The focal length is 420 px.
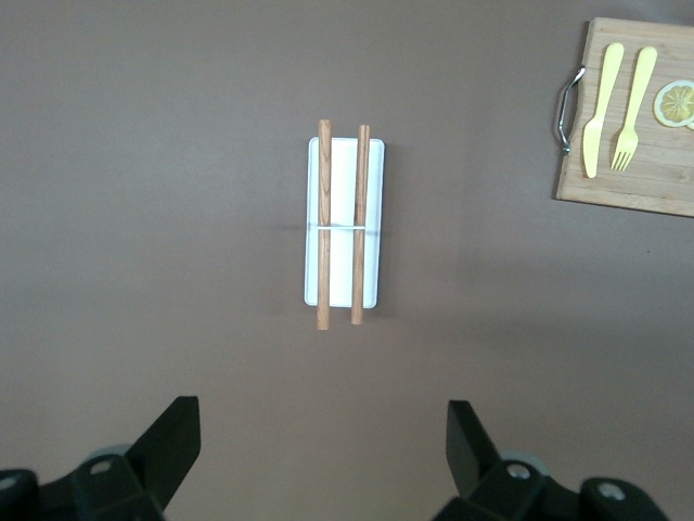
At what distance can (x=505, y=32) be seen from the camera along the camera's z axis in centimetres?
56.7

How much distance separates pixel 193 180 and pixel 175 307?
0.19m

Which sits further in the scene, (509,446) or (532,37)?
(509,446)

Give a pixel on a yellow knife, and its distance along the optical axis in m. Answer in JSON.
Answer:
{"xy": [602, 107], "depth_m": 0.561}

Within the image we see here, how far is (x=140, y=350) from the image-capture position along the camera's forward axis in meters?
0.65

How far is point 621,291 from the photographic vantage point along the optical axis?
1.985 feet

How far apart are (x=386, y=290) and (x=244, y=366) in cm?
24.7

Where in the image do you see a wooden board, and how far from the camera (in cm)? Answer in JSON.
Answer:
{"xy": [639, 163], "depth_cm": 56.9}

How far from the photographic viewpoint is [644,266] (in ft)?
1.97

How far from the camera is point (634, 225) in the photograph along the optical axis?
59.3 cm

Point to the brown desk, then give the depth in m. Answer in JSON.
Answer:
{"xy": [163, 163], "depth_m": 0.608}

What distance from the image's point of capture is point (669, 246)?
0.59 meters

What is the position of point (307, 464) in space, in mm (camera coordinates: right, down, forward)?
(-68, 313, 659)

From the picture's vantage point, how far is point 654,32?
55.0cm

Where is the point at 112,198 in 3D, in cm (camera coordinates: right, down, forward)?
(-35.3, -9.9, 61.8)

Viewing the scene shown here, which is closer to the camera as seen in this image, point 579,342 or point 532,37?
point 532,37

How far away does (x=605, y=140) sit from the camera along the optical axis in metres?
0.57

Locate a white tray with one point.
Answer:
(345, 223)

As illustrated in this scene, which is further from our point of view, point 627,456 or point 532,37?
point 627,456

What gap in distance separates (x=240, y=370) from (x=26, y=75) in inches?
20.75

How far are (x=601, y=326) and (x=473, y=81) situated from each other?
0.40m
